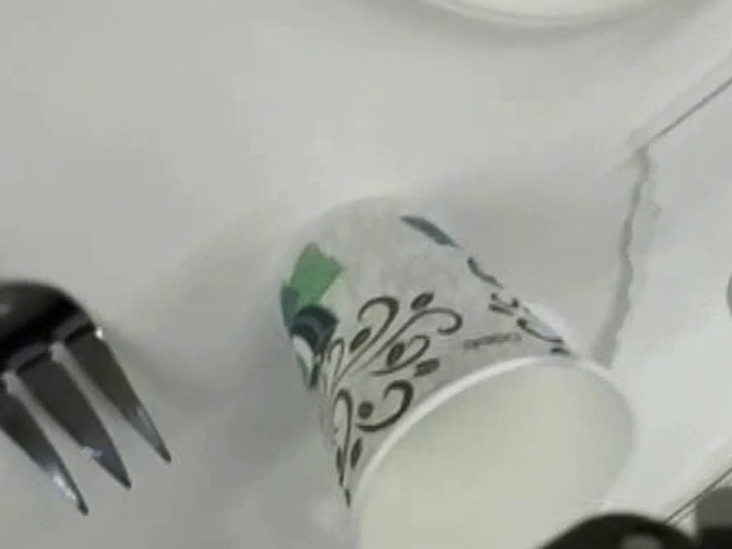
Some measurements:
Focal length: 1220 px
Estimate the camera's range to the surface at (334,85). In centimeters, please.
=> Somewhere near 39.1 cm.
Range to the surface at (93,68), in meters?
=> 0.365 m, roughly.
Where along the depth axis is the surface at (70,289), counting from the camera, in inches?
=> The surface at (70,289) sits about 15.7 in away.
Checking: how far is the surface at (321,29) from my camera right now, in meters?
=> The camera is 0.380 m from the surface at (321,29).
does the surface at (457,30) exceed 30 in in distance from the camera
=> no
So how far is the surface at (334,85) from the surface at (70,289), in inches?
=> Looks like 4.0 in.
